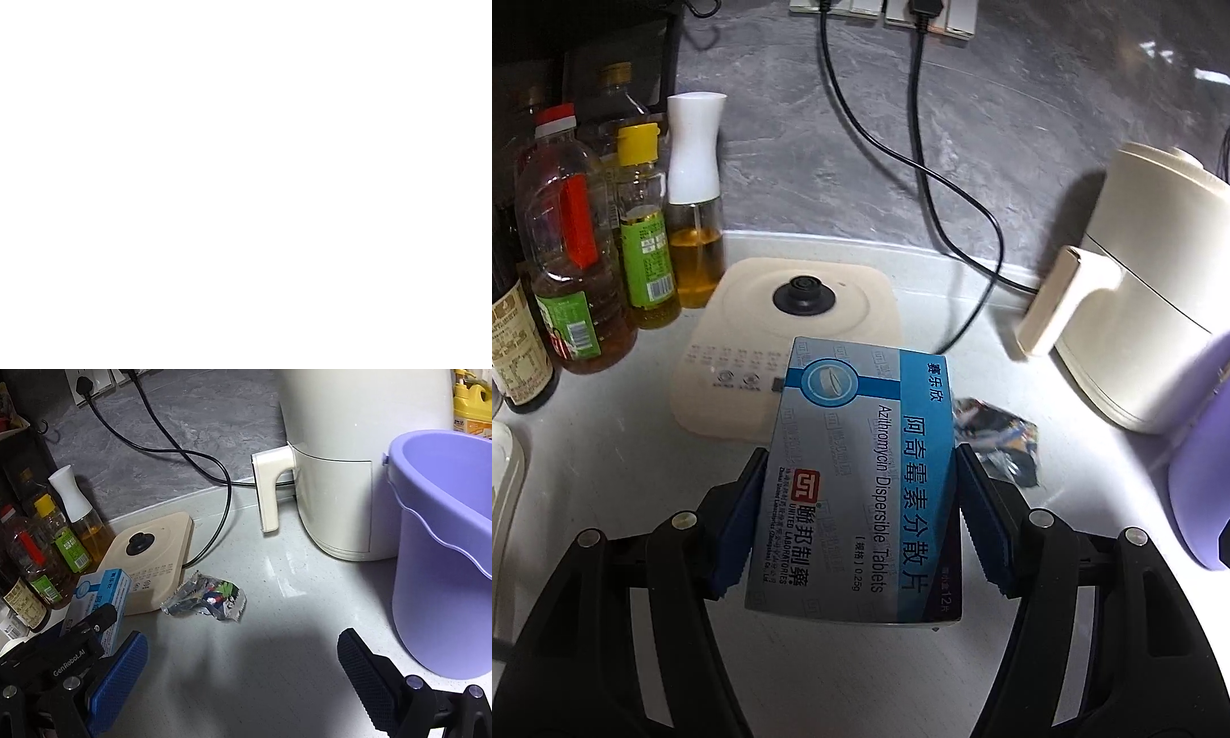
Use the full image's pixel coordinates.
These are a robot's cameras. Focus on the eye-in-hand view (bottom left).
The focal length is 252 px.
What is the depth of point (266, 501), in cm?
32.4
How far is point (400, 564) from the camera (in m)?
0.18
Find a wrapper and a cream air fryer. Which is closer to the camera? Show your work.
Wrapper: pixel (206, 597), depth ≈ 25.7 cm
Cream air fryer: pixel (359, 444), depth ≈ 19.3 cm
Comparison: 19.3 < 25.7
Closer: cream air fryer
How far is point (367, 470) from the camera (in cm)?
20.6
